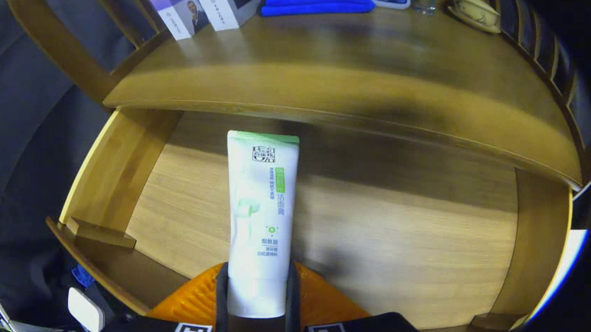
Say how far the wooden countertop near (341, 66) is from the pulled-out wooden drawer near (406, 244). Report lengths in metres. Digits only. 0.193
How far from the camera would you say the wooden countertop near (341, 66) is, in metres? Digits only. 0.158
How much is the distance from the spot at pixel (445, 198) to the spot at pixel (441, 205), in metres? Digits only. 0.012
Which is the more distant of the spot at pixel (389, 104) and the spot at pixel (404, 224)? spot at pixel (404, 224)
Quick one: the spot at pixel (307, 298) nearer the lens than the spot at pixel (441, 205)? Yes.
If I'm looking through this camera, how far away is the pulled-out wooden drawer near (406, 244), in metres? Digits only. 0.201
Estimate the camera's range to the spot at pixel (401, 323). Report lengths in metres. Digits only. 0.059
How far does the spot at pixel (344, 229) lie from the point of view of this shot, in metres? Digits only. 0.219
